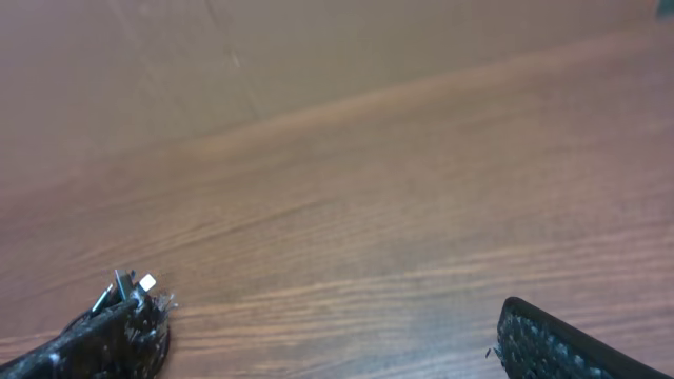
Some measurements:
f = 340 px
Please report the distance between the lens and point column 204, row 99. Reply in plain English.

The camera is 60.2 centimetres from point column 204, row 99.

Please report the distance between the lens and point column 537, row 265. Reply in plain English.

The camera is 28.0 centimetres from point column 537, row 265.

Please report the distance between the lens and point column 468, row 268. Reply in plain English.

The camera is 29.5 centimetres from point column 468, row 268.

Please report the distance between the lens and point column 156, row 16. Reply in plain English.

The camera is 51.6 centimetres from point column 156, row 16.

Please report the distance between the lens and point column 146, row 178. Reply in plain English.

The camera is 56.9 centimetres from point column 146, row 178.

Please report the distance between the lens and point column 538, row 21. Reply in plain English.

The camera is 53.2 centimetres from point column 538, row 21.

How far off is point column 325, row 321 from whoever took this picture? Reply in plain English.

Looks like 29.3 centimetres.

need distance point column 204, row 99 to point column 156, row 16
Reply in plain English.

Approximately 14.2 centimetres.

